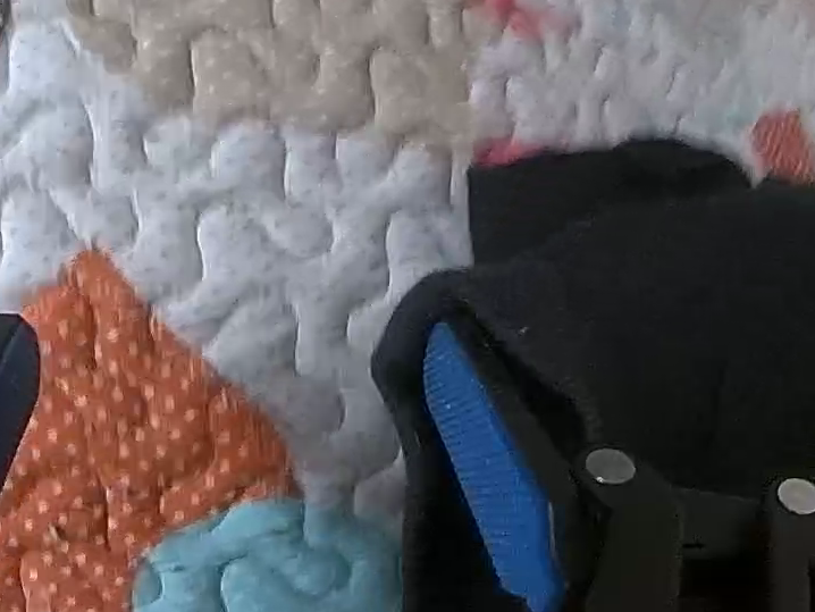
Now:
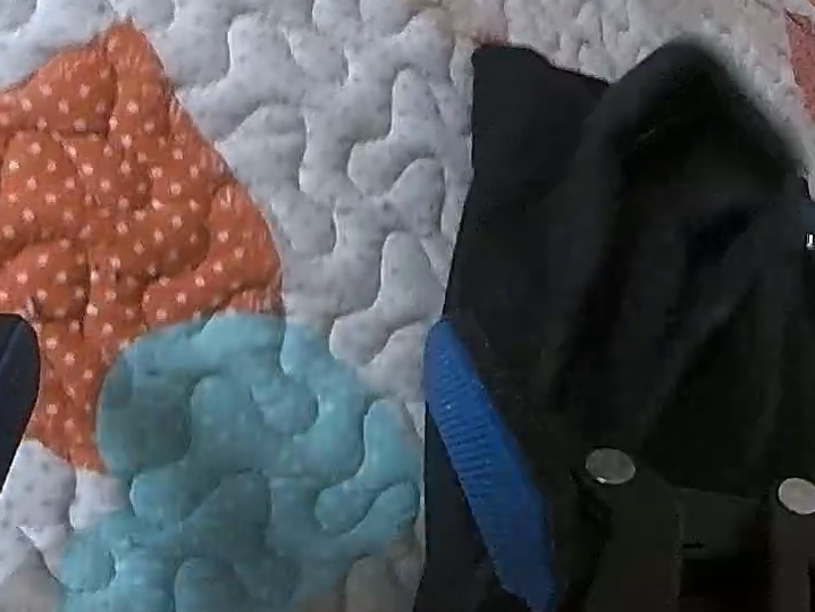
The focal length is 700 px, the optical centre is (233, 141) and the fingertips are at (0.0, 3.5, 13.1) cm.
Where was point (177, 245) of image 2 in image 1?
[181, 456]
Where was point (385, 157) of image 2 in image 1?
[387, 312]
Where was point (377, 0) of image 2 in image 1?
[353, 148]
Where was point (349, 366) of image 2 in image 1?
[375, 524]
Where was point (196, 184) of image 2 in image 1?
[190, 395]
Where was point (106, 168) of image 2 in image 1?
[99, 398]
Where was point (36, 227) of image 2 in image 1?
[45, 462]
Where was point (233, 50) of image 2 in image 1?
[204, 251]
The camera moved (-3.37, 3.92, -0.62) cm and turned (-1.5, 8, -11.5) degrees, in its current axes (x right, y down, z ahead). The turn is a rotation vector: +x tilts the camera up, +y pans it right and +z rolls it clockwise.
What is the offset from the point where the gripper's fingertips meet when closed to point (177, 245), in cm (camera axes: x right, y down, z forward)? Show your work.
Match in image 1: (181, 456)
Lens distortion: too large to triangulate
Estimated depth: about 15.3 cm
Right of the camera = (x - centre x) * depth / focal length = (177 - 233) * 15.3 / 700 = -1.2 cm
Down from the camera = (y - centre y) * depth / focal length = (245 - 141) * 15.3 / 700 = 2.3 cm
Offset = (right, down, depth) - fingertips = (-1.2, 2.3, 15.3) - (0.0, 3.5, 13.1) = (-1.2, -1.2, 2.2) cm
Between the fingers? no
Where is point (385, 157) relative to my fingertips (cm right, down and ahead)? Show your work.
Match in image 1: (387, 312)
Lens distortion: small
Without the rotation = (387, 312) rotated by (1.5, -8, 11.5) degrees = (253, 307)
Disparity in y = 307 - 157 = 150 px
Pixels from centre = 307 - 141 = 166 px
Depth = (focal length * move down - pixels from centre * move ahead) / disparity = (700 * 3.92 - 166 * (-0.62)) / 150 = (2744 - (-102.92)) / 150 = 2846.92 / 150 = 19.0 cm
Right of the camera = (x - centre x) * depth / focal length = (385 - 233) * 19.0 / 700 = 4.1 cm
Down from the camera = (y - centre y) * depth / focal length = (157 - 141) * 19.0 / 700 = 0.4 cm
Offset = (right, down, depth) - fingertips = (4.1, 0.4, 19.0) - (0.0, 3.5, 13.1) = (4.1, -3.1, 5.9) cm
Between the fingers? no
